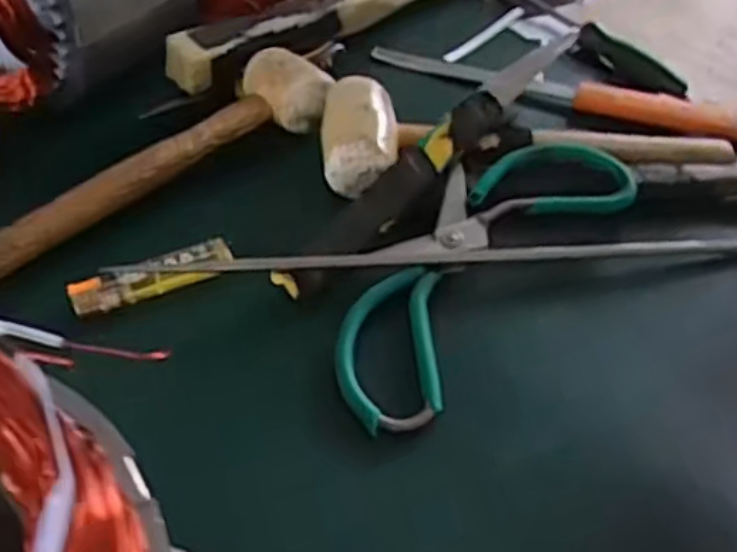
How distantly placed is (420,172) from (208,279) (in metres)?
0.138

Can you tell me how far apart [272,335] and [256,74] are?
188 millimetres

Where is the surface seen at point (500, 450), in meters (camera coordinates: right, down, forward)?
(0.068, 0.090, 0.419)

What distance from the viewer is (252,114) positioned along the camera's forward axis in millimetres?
512

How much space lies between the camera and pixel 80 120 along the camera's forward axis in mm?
524

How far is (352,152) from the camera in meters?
0.473

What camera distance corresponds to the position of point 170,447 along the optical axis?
0.405 metres

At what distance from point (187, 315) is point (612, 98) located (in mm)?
317

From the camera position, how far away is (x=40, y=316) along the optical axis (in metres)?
0.416

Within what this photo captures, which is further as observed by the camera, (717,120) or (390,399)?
(717,120)

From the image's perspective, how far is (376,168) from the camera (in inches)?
18.64

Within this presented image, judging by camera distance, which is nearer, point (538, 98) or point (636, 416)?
point (636, 416)

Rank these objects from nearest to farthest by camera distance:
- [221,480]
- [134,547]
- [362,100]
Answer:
[134,547]
[221,480]
[362,100]

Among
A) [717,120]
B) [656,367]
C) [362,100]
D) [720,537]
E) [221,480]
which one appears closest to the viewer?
[720,537]

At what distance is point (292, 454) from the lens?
1.296 ft

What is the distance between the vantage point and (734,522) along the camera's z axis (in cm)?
36.3

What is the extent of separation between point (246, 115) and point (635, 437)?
0.296 m

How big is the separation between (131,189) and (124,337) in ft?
0.308

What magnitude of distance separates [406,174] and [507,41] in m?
0.236

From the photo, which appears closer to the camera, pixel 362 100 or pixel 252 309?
pixel 252 309

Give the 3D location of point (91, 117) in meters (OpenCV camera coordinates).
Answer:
(-0.177, -0.102, 0.522)

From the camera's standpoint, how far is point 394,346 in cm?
41.2

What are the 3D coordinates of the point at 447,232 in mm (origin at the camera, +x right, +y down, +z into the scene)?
(44, -24, 455)
